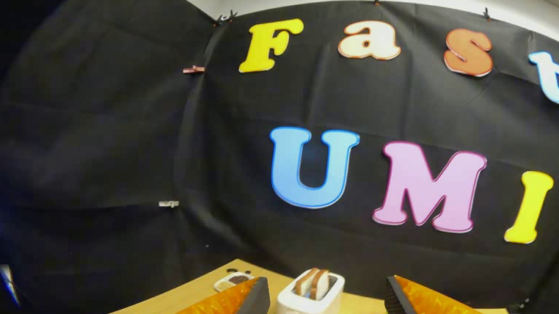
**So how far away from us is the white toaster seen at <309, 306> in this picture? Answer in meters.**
0.414

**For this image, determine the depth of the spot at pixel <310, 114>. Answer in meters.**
0.808

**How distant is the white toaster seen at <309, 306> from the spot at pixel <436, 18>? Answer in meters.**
1.110

